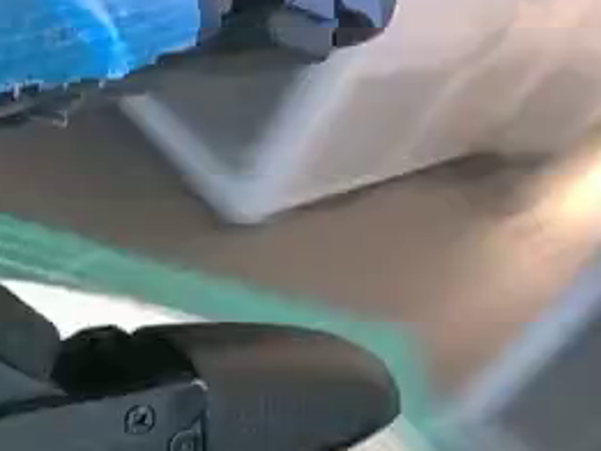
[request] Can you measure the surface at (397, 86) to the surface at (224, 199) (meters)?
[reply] About 0.5 m.
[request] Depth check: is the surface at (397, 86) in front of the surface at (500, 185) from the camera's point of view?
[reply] Yes.
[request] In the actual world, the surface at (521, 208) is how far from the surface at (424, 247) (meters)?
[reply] About 0.7 m.
